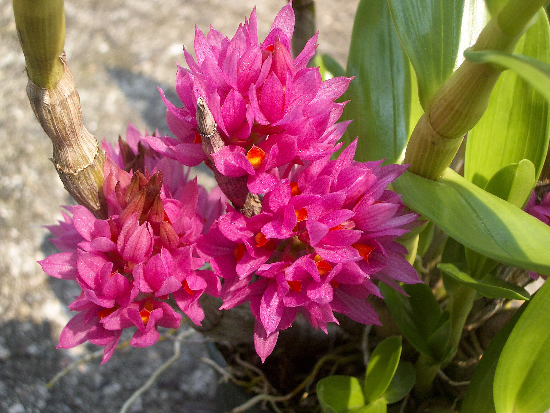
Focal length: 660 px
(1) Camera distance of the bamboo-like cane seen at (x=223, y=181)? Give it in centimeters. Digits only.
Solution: 21.1
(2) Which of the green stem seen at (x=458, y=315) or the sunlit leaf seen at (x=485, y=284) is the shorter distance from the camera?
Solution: sunlit leaf
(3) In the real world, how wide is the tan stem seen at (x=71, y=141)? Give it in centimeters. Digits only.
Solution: 1.3
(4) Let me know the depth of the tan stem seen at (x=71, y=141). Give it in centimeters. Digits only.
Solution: 21.2
